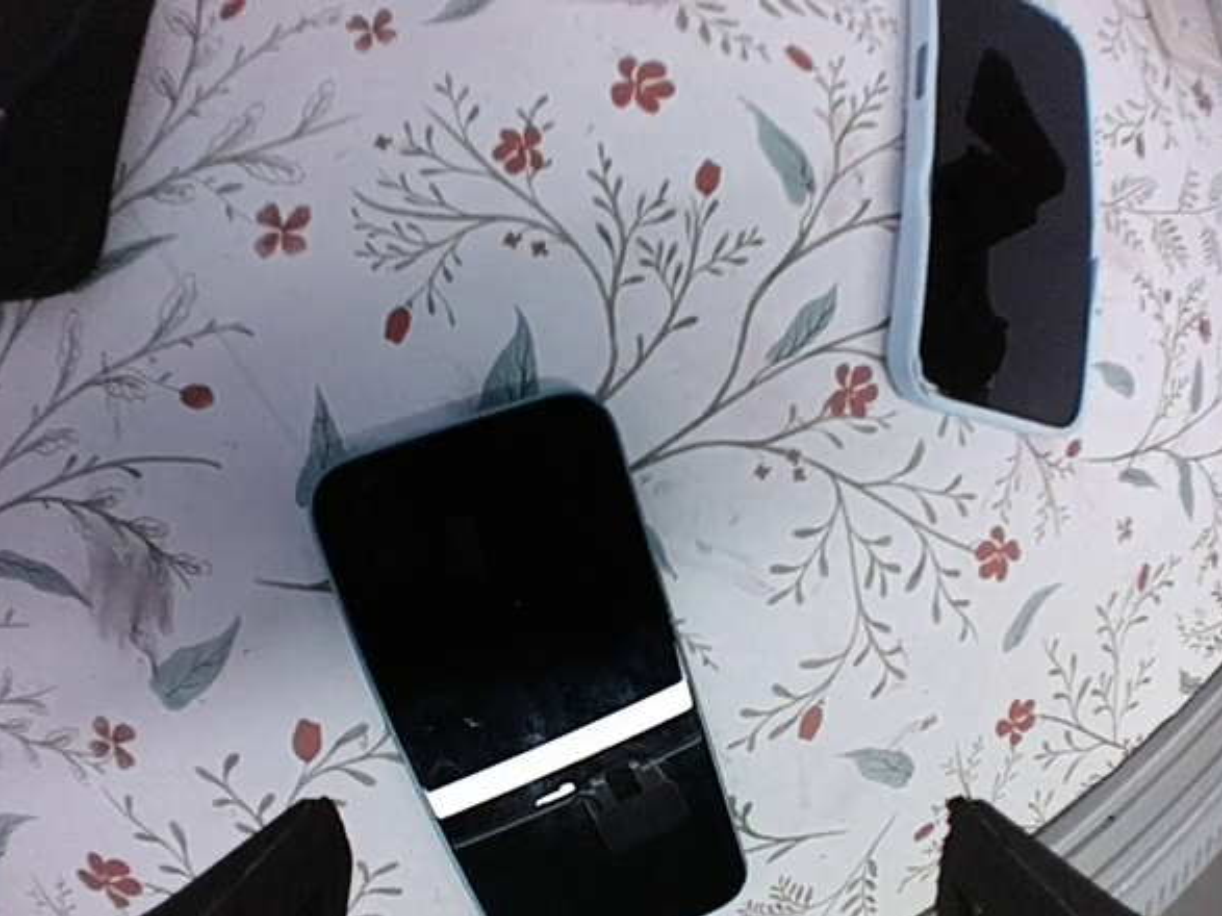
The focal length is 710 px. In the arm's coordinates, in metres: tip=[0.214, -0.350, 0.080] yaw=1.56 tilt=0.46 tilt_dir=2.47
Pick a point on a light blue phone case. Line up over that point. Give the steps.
Light blue phone case: pixel (921, 113)
Going straight down, the gripper lands at: (556, 689)
Error right in the image ~ 0.100 m
Error up in the image ~ 0.150 m
Image right, in the arm's axes = (cos(yaw), sin(yaw)) = (cos(1.56), sin(1.56)) = (0.011, 1.000)
Image up, in the arm's axes = (-sin(yaw), cos(yaw)) = (-1.000, 0.011)
Move = error right * image right + error up * image up = 0.100 * (0.011, 1.000) + 0.150 * (-1.000, 0.011) = (-0.149, 0.102) m
New position = tip + move = (0.214, -0.350) + (-0.149, 0.102) = (0.065, -0.248) m
Distance to move = sqrt((-0.149)**2 + 0.102**2) = 0.181 m
Lined up before the move (within 0.02 m)? 0.181 >= 0.02, so no
